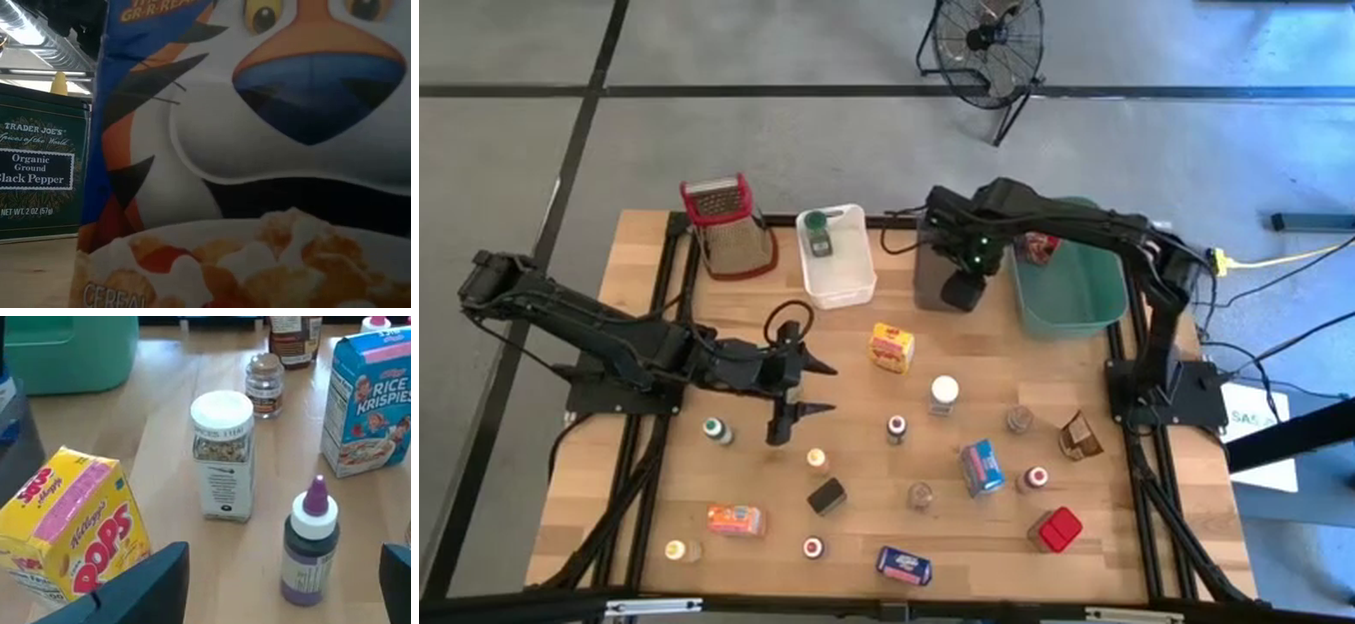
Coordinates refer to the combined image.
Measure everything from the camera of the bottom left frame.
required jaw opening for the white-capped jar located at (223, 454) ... 45 mm.
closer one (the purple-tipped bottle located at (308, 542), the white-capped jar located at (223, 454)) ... The purple-tipped bottle.
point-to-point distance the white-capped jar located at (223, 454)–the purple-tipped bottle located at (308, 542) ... 94 mm.
